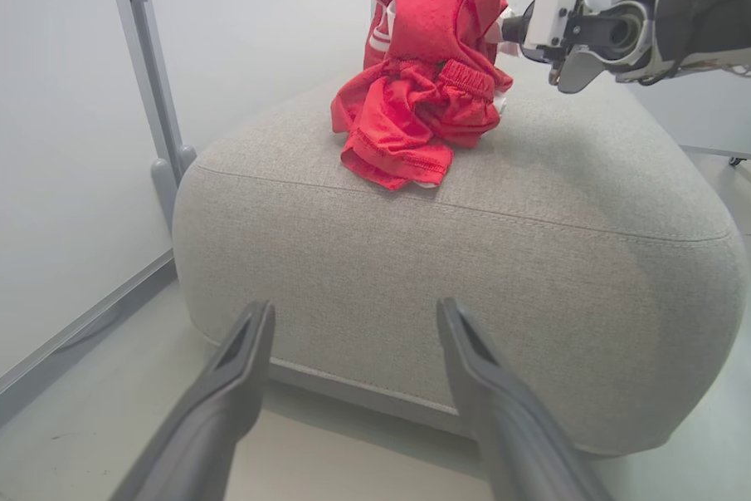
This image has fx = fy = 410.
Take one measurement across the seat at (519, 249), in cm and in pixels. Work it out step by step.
Actual size ≈ 53.1 cm
Edges: (180, 184), (745, 293)
Size in the image = √((745 - 180)² + (293 - 184)²) = 575 px
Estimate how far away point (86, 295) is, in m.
0.62
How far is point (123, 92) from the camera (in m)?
0.61
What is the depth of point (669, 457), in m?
0.53
